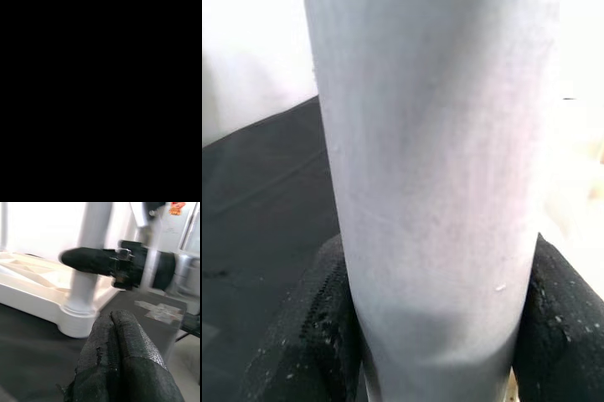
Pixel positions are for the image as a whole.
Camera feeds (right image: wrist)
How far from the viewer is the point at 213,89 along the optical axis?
2.826ft

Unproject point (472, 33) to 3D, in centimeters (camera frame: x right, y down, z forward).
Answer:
(1.0, -2.3, 4.6)

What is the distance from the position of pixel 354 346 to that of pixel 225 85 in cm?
95.4

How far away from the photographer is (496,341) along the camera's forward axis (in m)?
0.062

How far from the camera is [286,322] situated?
0.061m

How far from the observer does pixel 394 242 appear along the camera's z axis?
0.176ft

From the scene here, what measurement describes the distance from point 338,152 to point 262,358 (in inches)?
1.45

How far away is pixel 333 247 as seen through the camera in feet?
0.249

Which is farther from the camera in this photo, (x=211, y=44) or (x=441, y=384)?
(x=211, y=44)

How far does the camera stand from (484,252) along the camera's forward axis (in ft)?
0.174

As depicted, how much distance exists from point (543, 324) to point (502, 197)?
1.09 inches

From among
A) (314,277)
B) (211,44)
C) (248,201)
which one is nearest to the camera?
(314,277)

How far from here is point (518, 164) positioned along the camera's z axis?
51 millimetres

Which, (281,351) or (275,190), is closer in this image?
(281,351)

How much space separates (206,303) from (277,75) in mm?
725

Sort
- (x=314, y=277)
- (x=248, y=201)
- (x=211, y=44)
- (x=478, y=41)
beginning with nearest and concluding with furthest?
(x=478, y=41), (x=314, y=277), (x=248, y=201), (x=211, y=44)

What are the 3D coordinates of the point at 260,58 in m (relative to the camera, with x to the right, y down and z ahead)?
(-0.343, -0.341, 0.799)

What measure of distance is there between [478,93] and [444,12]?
12mm

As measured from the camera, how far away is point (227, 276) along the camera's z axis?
233 mm

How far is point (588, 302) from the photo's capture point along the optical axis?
6.1cm

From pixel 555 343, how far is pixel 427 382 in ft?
0.079

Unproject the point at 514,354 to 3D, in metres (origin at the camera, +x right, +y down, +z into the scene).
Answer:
(0.023, 0.032, 0.071)

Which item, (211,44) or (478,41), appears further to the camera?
(211,44)
